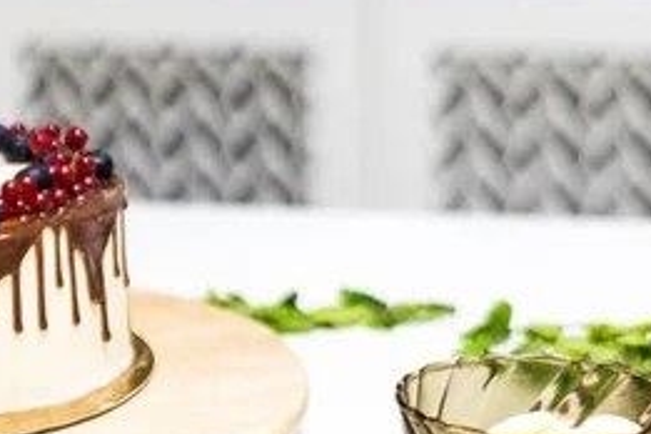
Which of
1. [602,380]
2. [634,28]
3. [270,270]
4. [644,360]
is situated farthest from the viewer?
[634,28]

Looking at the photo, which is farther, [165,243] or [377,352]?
[165,243]

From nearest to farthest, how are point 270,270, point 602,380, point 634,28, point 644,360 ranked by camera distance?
1. point 602,380
2. point 644,360
3. point 270,270
4. point 634,28

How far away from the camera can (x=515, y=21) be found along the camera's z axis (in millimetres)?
2915

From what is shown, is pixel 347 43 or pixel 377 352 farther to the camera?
pixel 347 43

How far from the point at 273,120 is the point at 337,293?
1615mm

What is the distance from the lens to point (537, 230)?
5.29ft

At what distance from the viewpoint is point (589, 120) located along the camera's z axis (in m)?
2.94

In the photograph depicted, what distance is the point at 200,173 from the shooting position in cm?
309

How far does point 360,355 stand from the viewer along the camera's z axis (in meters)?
1.28

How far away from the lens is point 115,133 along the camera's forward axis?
3.12 m

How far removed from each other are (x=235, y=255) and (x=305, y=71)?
1460 millimetres

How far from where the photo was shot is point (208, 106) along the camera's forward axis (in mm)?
3057

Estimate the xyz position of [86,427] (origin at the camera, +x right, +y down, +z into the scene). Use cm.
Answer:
(-13, 11, 106)

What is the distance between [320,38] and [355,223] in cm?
135

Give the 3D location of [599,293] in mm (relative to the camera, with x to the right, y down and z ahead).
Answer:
(196, 54, 1424)

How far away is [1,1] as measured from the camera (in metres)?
3.07

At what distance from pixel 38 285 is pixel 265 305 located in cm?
31

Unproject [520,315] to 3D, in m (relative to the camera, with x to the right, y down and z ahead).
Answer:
(0.13, 0.07, 1.36)

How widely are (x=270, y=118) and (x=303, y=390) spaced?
76.7 inches

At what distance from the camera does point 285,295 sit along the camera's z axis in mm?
1424

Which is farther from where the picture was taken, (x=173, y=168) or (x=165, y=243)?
(x=173, y=168)

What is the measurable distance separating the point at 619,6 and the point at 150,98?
74 cm
